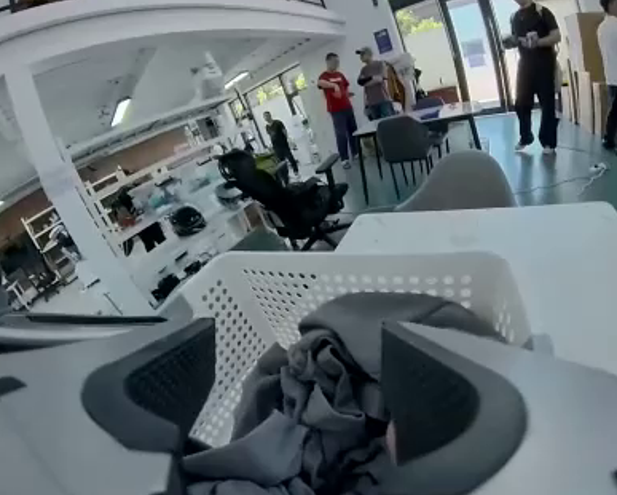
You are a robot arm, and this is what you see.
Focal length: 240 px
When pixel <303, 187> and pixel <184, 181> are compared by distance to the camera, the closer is pixel <303, 187>.
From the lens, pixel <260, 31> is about 7.8 ft away.
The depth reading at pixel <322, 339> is 0.8 ft.
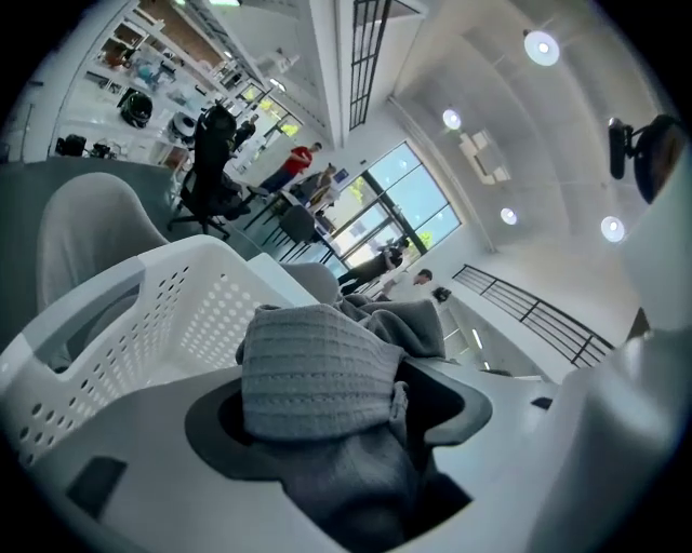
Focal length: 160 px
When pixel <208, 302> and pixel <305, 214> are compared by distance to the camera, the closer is pixel <208, 302>.
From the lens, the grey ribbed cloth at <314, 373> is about 0.2 ft away.
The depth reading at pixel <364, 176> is 14.3 ft.
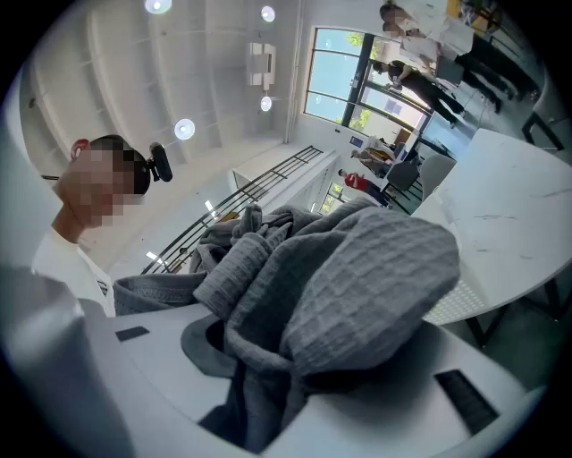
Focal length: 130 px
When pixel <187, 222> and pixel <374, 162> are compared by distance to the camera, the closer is pixel <374, 162>.
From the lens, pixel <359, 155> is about 10.3 ft away.
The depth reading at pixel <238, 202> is 12.4 ft.
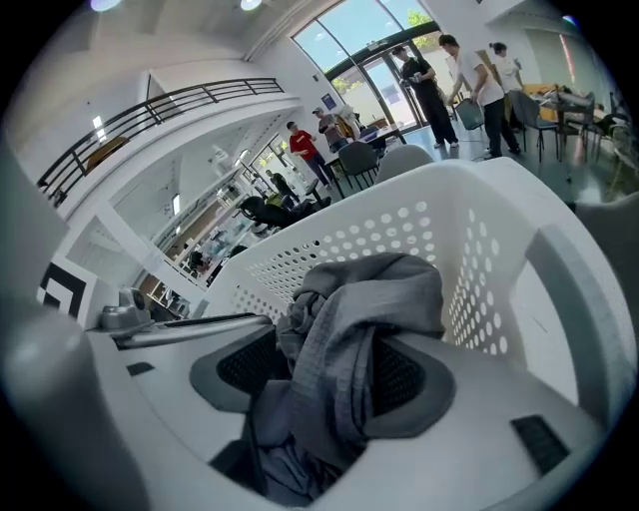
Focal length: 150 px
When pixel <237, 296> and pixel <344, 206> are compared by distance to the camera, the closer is pixel <344, 206>.
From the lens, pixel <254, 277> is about 0.9 ft away.
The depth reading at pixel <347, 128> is 10.9 ft.
